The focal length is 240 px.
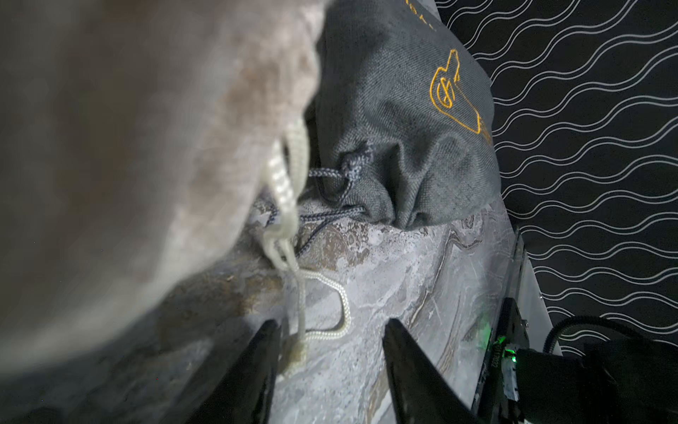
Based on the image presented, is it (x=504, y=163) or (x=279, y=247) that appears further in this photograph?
(x=504, y=163)

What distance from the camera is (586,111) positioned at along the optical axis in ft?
1.224

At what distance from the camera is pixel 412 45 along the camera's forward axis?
0.131 meters

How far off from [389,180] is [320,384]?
0.102 meters

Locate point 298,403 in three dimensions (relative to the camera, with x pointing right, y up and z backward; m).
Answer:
(-0.016, -0.088, -0.110)

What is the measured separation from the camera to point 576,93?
0.374 metres

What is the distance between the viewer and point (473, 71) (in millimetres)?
192

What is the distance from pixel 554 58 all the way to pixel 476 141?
0.403 metres

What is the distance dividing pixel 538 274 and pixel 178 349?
0.615m

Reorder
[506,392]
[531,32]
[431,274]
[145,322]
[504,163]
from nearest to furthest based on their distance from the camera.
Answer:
1. [145,322]
2. [431,274]
3. [506,392]
4. [531,32]
5. [504,163]

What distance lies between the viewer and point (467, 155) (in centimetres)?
12.3

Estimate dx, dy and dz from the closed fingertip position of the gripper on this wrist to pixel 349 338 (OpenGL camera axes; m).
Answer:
(0.008, -0.024, -0.041)

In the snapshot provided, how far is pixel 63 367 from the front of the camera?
2.64 inches

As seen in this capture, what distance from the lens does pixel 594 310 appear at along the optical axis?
17.18 inches

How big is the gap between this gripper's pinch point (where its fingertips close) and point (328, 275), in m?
0.042

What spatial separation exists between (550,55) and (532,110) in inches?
3.06

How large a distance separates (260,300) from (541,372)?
11.56 inches

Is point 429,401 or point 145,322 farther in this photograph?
point 145,322

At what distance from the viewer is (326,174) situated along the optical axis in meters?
0.110

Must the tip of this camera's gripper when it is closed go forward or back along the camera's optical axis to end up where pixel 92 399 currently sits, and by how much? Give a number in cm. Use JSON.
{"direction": "back", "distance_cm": 2.6}

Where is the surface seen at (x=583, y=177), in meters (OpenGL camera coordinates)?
(0.417, 0.035, -0.396)

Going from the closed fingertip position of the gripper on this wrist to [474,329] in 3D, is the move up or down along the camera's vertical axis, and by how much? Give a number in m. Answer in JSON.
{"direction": "down", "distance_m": 0.078}

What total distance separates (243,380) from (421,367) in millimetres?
50

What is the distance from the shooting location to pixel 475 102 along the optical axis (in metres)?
0.173

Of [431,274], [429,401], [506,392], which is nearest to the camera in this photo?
[429,401]

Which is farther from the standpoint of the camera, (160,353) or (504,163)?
(504,163)

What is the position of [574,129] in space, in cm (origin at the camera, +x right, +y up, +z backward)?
(39.3, 10.8, -38.6)
